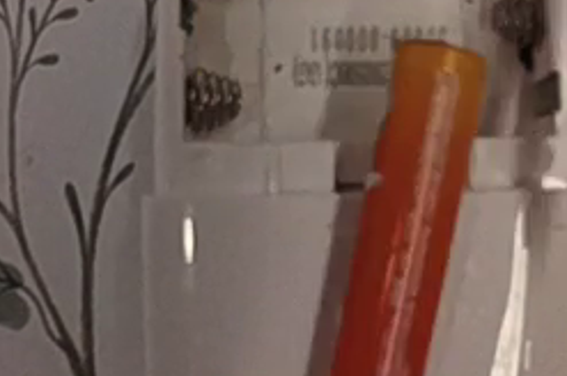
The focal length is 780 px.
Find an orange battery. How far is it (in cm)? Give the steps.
Location: (439, 79)
Endpoints: (358, 237), (448, 256)
Size in the image = √((448 - 358)² + (256 - 237)²) = 92 px
True size ≈ 1.0 cm
Distance from the camera = focal length × true size / size in the image = 780 × 1.0 / 92 = 8.5 cm
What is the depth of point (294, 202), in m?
0.087
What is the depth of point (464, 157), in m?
0.089
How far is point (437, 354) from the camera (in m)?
0.086
